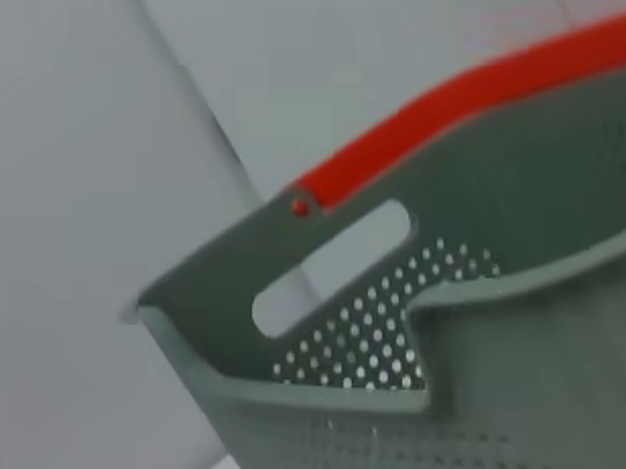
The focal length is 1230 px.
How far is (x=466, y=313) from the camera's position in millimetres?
333

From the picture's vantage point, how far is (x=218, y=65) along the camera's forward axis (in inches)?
36.67

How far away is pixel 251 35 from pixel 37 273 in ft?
0.787

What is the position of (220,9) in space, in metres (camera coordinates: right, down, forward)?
(-0.067, -0.164, 0.883)

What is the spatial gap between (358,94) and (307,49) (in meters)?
0.050

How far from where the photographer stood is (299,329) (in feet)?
2.144

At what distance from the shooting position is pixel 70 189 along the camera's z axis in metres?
0.931

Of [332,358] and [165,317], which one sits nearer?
[165,317]

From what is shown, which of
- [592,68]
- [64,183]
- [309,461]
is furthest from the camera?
[64,183]

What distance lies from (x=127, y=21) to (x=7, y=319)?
0.249m

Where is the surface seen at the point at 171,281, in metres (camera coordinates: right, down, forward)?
(-0.071, 0.023, 0.614)

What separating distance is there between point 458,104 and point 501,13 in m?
0.055

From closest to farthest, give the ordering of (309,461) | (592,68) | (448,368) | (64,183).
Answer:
(448,368)
(309,461)
(592,68)
(64,183)

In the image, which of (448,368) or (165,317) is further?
(165,317)

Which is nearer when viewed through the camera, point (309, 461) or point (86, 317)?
point (309, 461)

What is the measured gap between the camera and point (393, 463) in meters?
0.428

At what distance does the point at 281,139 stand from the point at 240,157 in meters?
0.074

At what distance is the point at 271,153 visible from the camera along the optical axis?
947 millimetres

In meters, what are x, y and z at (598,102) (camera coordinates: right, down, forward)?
(0.144, -0.067, 0.622)

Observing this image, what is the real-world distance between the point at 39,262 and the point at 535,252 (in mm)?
396

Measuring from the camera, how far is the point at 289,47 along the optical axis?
84.6 centimetres

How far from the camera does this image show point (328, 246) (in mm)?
975

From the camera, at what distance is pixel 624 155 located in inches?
24.68
